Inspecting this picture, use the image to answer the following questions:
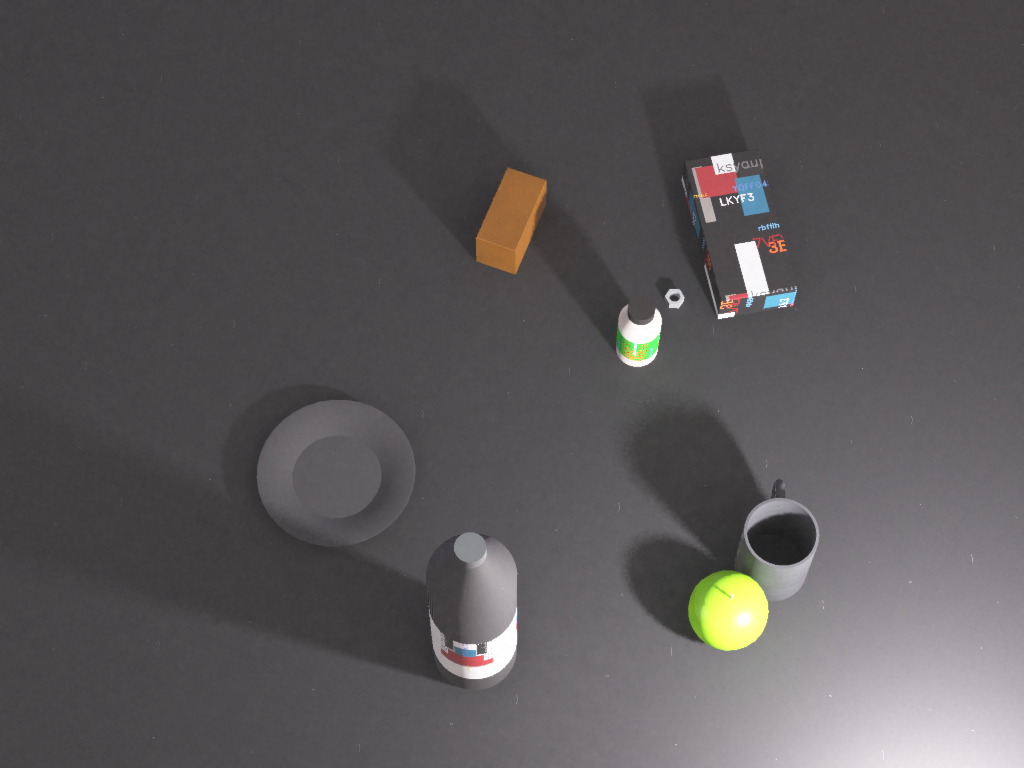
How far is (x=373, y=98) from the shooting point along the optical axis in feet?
8.42

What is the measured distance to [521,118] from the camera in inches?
100.60

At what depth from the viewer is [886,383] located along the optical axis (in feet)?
7.91

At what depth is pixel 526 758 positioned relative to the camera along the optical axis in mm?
2232

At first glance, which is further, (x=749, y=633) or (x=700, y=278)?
(x=700, y=278)

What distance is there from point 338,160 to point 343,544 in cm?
48.7

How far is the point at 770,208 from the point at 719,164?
0.264ft

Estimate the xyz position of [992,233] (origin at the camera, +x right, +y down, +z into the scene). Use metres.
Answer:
(0.555, -0.174, 2.491)

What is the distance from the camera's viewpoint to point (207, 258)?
8.124 ft

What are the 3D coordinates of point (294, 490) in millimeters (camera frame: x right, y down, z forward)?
(-237, 116, 2352)

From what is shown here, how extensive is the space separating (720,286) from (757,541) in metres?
0.29

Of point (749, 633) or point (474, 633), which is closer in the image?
point (474, 633)

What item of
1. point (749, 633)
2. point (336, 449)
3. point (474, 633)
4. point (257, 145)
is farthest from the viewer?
point (257, 145)

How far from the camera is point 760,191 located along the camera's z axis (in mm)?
2463

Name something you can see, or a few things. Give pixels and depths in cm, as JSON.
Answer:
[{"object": "mug", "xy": [778, 545], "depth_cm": 232.6}]

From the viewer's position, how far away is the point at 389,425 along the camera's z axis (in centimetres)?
237.2

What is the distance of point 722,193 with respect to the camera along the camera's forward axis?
8.076 ft

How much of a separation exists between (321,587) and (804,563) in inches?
20.26
